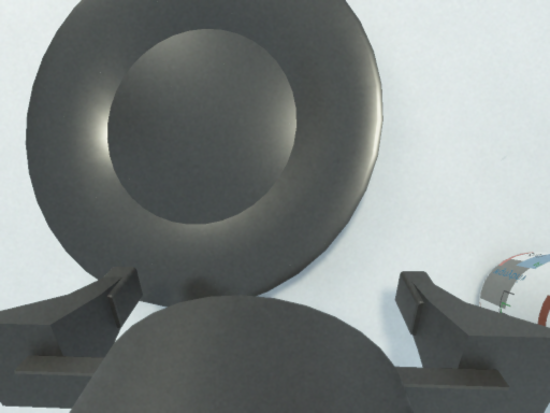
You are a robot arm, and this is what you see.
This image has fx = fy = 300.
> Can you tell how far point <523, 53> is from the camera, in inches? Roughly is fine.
6
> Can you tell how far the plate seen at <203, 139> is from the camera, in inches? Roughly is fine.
7
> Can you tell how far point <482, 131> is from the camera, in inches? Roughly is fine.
6
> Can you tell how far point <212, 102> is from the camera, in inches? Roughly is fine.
7
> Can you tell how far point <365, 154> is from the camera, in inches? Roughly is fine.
6
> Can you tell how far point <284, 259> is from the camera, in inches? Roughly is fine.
6
